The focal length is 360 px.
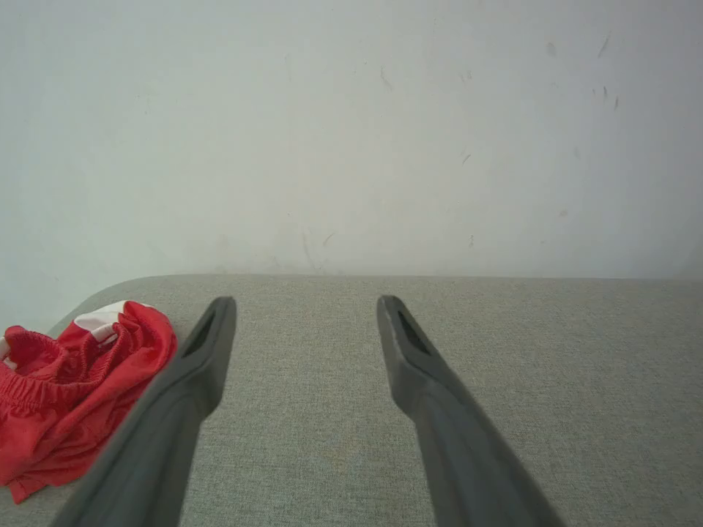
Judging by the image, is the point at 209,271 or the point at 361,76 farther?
the point at 209,271

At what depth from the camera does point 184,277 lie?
48.9 centimetres

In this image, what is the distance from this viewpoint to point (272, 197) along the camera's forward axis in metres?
0.572

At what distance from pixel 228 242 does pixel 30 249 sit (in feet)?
1.327

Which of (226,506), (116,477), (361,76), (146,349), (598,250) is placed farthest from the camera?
(598,250)

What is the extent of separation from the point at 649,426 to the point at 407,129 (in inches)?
16.26

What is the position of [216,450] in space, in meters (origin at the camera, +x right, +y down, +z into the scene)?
(-0.096, 0.133, 0.249)

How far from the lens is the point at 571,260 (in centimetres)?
61.3

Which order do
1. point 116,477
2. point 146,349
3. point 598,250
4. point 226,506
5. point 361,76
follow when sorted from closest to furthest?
point 116,477 < point 226,506 < point 146,349 < point 361,76 < point 598,250

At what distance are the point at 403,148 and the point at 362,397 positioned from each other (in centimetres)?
36.8

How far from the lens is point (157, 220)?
1.961 ft

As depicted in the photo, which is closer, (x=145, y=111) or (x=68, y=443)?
(x=68, y=443)

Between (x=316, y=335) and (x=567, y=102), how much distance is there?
445mm

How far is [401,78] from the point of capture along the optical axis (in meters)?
0.475

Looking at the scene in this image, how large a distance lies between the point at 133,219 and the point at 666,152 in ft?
2.713

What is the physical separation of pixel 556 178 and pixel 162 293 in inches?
22.53

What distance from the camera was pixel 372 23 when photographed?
44.2cm

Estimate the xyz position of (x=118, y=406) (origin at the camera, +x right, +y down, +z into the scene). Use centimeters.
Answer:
(-18.0, 11.1, 26.3)

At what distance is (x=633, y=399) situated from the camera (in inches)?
11.30

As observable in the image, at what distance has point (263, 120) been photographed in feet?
1.668

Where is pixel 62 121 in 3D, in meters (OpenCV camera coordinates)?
(-0.452, -0.223, 0.510)

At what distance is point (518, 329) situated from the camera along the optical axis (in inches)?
14.34

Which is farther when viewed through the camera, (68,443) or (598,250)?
(598,250)
